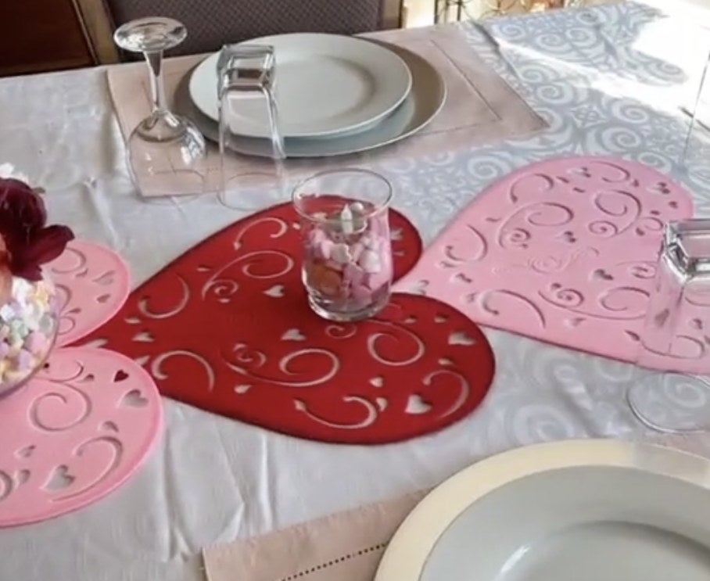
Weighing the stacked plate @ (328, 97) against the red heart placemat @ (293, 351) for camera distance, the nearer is the red heart placemat.
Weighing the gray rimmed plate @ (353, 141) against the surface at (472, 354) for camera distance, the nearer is the surface at (472, 354).
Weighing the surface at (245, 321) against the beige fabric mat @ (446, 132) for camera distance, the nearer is the surface at (245, 321).
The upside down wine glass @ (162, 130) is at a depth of 166.2 centimetres.
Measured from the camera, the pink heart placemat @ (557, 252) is 149.9 centimetres away.
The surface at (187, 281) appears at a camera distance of 148.3 centimetres.
